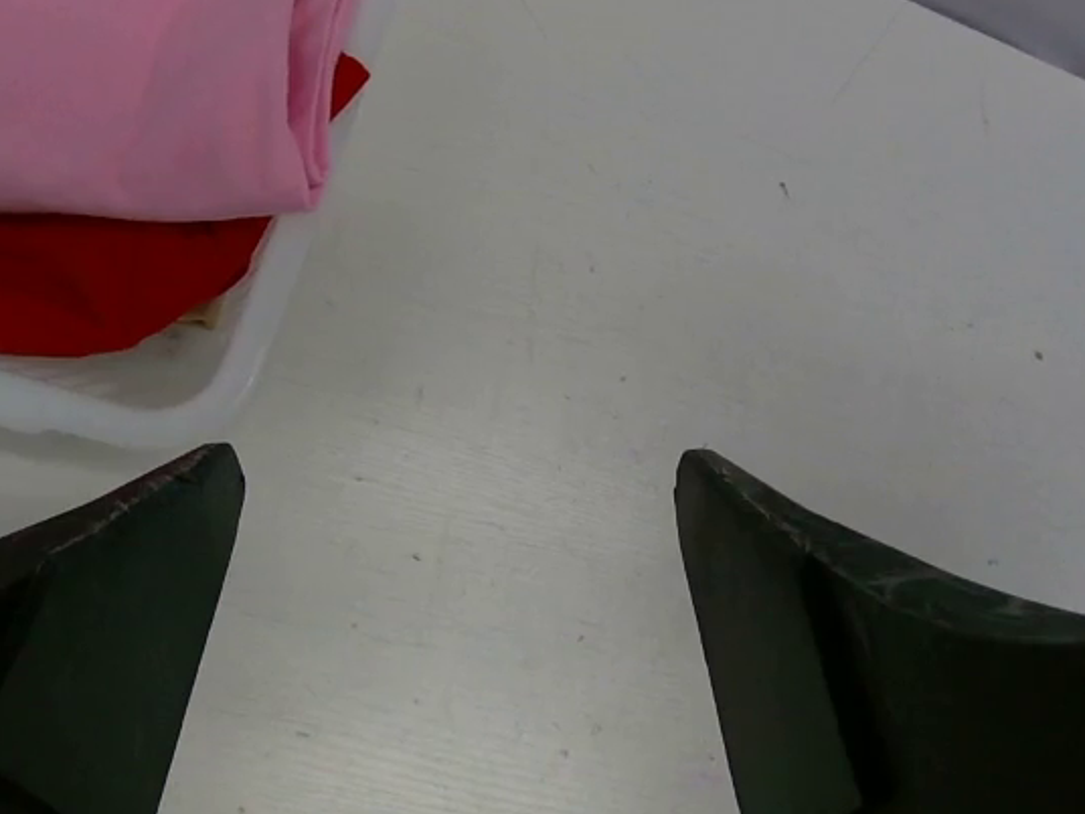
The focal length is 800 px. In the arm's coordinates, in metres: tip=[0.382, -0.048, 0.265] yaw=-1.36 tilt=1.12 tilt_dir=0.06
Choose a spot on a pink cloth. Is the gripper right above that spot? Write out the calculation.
Pink cloth: pixel (104, 49)
Where the gripper would land: (329, 516)
Offset right in the picture ≈ -0.096 m
Offset up in the picture ≈ 0.153 m
Picture right, in the arm's axes = (cos(yaw), sin(yaw)) = (cos(-1.36), sin(-1.36)) = (0.209, -0.978)
Picture up, in the arm's axes = (-sin(yaw), cos(yaw)) = (0.978, 0.209)
Move = offset right × picture right + offset up × picture up = -0.096 × (0.209, -0.978) + 0.153 × (0.978, 0.209) = (0.130, 0.126) m
Target = tip + move = (0.382, -0.048) + (0.130, 0.126) = (0.512, 0.078) m
Length of the move = √(0.130² + 0.126²) = 0.181 m
Lined up (within 0.02 m)? 0.181 ≥ 0.02, so no
